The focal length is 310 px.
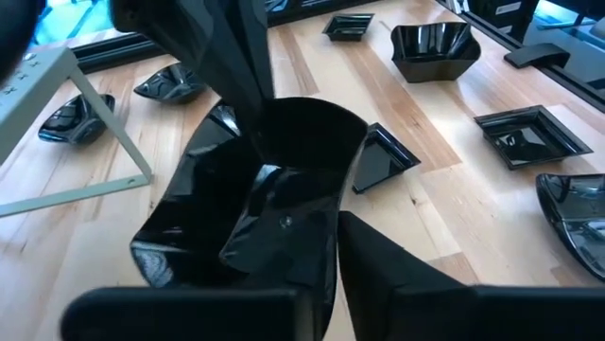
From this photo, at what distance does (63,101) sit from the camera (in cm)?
44.3

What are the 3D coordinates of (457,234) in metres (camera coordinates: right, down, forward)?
(0.111, 0.044, 0.221)

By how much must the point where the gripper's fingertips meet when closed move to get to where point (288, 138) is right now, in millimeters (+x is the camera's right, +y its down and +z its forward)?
(-17, -35, 31)

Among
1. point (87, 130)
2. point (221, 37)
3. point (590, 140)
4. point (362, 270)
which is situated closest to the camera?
point (362, 270)

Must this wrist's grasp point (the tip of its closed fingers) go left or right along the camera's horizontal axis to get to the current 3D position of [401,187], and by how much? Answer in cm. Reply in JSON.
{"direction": "right", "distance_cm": 7.1}

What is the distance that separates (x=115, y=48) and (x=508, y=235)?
612 mm

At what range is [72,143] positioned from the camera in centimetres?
36.2

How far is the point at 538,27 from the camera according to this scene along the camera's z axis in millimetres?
1982

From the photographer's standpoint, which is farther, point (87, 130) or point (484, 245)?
point (87, 130)

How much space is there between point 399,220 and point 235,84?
0.165 metres

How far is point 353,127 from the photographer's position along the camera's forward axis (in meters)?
0.130

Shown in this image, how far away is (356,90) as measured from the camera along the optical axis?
0.354 meters

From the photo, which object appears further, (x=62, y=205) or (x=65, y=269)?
(x=62, y=205)

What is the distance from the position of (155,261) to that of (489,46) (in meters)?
0.425

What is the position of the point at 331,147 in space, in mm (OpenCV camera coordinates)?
(12, -12, 135)

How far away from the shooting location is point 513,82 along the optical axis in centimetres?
32.1

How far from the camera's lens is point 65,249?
0.265m

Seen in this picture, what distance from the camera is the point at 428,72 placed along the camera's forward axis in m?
0.333

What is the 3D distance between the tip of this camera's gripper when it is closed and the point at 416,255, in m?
0.132

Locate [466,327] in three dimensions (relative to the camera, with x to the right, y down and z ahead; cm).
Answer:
(2.0, 1.9, 3.7)

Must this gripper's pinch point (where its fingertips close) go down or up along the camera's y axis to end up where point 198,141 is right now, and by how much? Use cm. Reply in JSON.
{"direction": "up", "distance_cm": 3.5}

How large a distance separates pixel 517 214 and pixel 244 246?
0.670 feet

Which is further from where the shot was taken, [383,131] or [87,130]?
[87,130]

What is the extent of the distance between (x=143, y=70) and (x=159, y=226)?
425 millimetres

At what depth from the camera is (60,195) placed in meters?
0.311

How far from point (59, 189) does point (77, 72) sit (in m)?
0.162

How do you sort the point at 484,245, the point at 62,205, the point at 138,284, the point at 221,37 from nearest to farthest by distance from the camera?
the point at 221,37 → the point at 484,245 → the point at 138,284 → the point at 62,205
